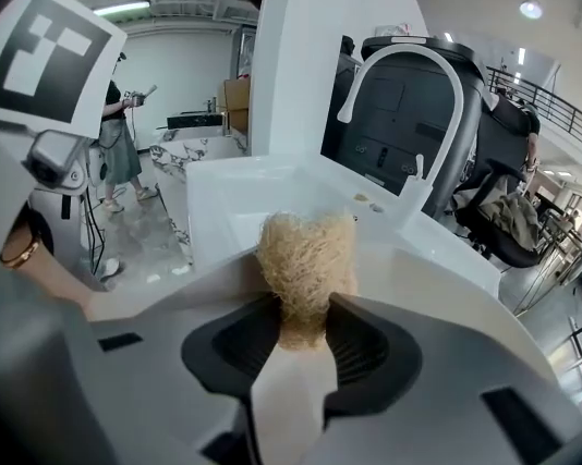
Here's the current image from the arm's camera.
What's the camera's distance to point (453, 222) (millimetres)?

683 millimetres

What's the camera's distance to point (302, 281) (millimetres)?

95 millimetres

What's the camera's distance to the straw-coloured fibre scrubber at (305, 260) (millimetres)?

93 millimetres

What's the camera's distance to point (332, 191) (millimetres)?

451 millimetres

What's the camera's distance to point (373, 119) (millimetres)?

541 millimetres

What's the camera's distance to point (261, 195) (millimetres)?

434 millimetres

